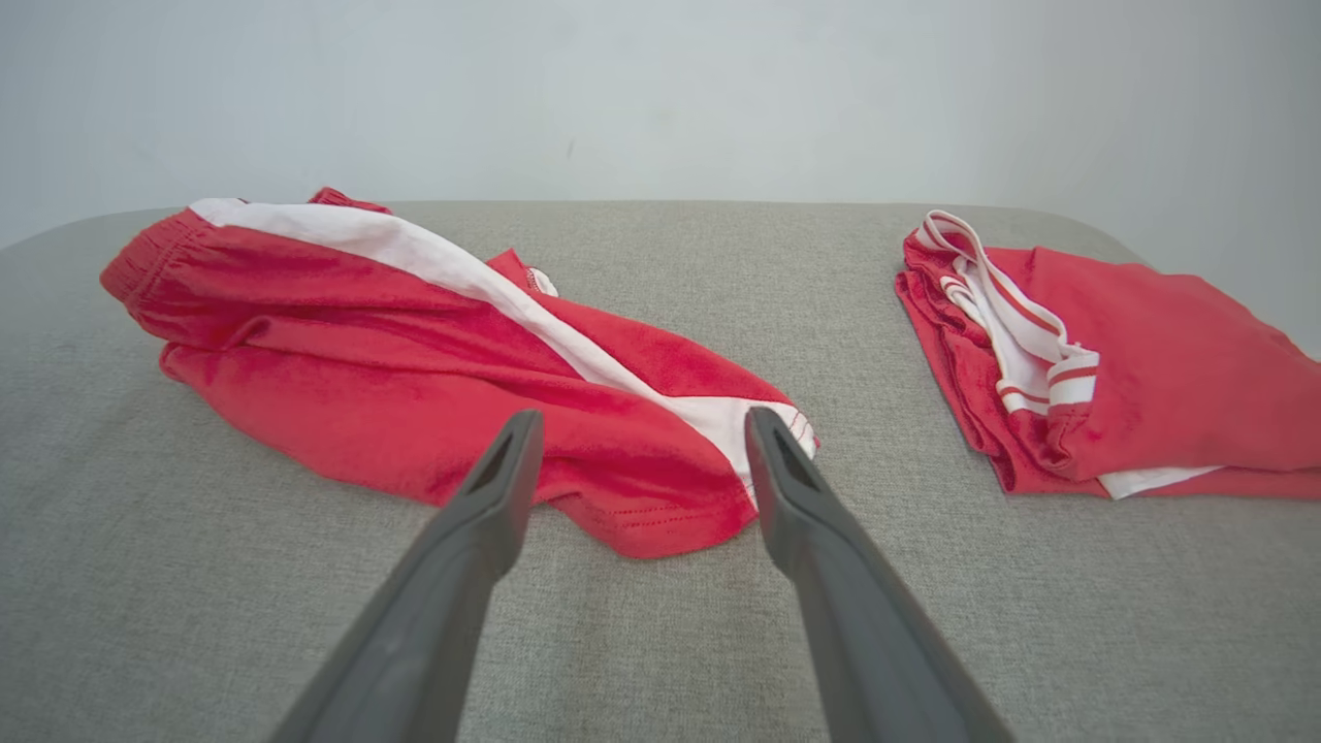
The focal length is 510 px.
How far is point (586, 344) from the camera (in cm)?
22.0
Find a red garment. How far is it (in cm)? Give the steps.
Location: (364, 344)
Opposite edges: (412, 498), (492, 260)
Span in pixels = √((492 − 412)² + (498 − 260)²) = 251 px
Actual span ≈ 10.6 cm
Depth = focal length × actual span / span in pixels = 510 × 10.6 / 251 = 21.5 cm
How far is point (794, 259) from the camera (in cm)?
33.4
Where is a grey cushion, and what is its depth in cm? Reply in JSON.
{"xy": [1126, 612], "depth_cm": 17.2}
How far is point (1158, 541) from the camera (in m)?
0.189
